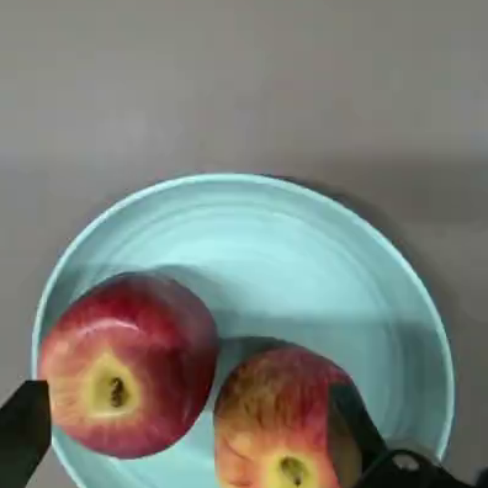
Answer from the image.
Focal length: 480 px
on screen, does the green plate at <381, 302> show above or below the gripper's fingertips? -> above
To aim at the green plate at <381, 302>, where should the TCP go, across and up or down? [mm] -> right by 83 millimetres, up by 11 millimetres
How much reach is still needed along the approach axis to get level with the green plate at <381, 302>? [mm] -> 68 millimetres
